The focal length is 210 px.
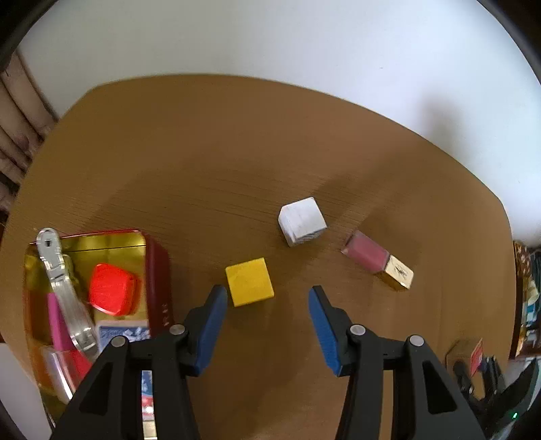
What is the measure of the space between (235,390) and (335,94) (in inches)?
17.36

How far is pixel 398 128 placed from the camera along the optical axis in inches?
12.30

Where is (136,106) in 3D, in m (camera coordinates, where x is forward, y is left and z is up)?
(0.272, 0.239, 0.228)

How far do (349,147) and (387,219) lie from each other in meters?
0.120

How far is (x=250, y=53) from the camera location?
9.68 inches

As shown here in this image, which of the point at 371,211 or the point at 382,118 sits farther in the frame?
the point at 382,118

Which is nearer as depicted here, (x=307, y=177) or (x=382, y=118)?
(x=307, y=177)

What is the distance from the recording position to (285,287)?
20.0 cm

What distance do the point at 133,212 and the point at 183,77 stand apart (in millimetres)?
294

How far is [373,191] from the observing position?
9.93 inches

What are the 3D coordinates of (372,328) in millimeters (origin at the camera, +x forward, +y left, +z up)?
(191, -116, -107)

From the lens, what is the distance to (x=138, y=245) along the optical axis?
170 millimetres

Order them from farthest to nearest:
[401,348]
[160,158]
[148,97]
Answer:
[148,97] > [160,158] > [401,348]

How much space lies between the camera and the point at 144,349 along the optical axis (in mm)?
64

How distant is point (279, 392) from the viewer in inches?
6.35

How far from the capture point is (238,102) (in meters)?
0.286

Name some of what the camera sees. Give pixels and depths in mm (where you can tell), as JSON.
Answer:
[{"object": "white cube", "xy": [302, 221], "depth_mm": 190}, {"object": "open red toffee tin", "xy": [159, 271], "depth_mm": 161}, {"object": "blue card pack", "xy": [122, 333]}, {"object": "gold cap", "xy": [398, 272], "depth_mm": 190}, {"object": "yellow cube", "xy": [250, 283], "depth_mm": 168}, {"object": "red block", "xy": [113, 289], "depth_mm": 151}]

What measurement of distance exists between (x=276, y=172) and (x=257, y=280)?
13.6 cm
